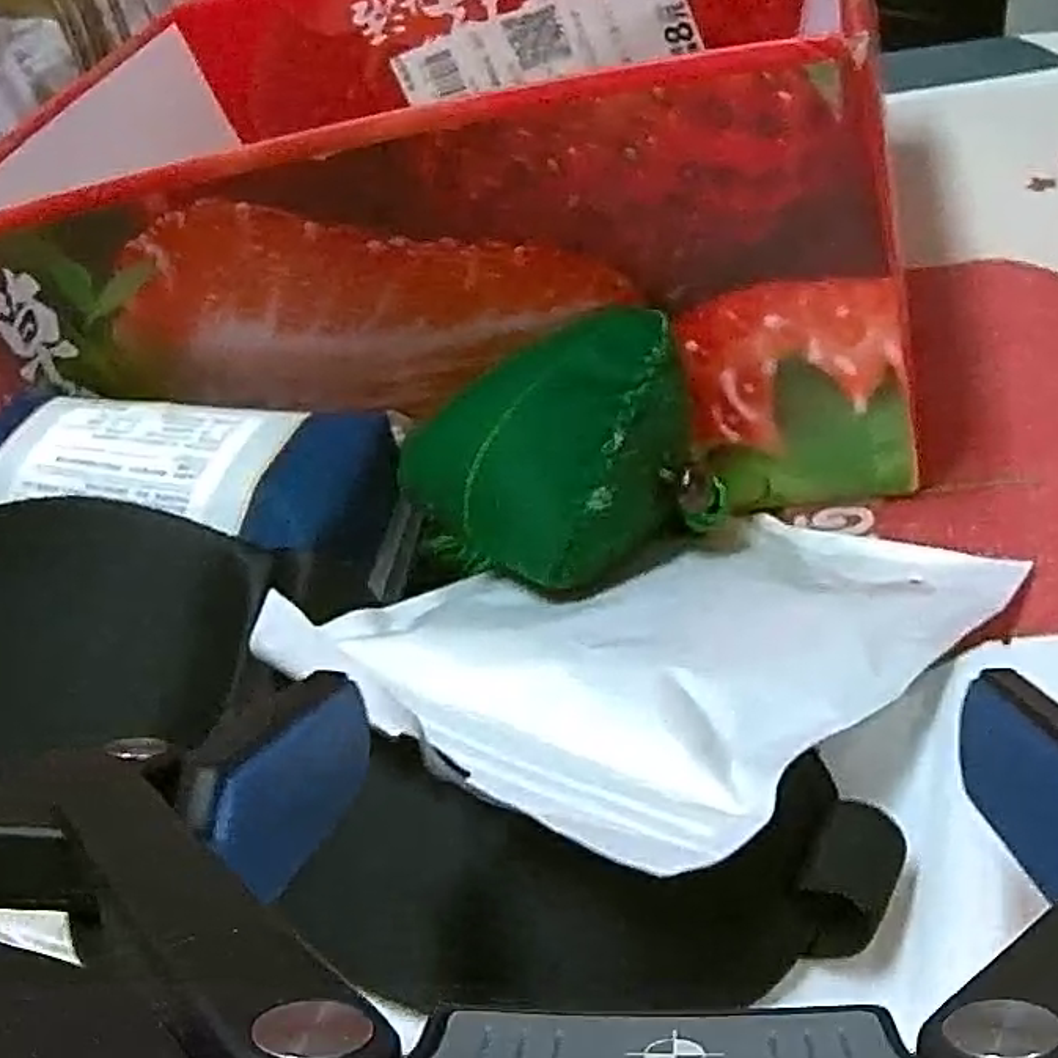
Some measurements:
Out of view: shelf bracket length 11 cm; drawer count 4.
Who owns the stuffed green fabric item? I can't tell from the photo who owns it.
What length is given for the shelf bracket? The shelf bracket is given as 11 cm long.
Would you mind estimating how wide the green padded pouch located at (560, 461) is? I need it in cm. 6.5 cm.
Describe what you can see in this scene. A red box printed with strawberries stands behind a stuffed green fabric item and a flat white packet. Black, curved items and a dark blue package with a white label are also in view. The dark gripper with blue pads on its jaws shows along the lower part of the photo.
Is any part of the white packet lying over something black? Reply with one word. Yes
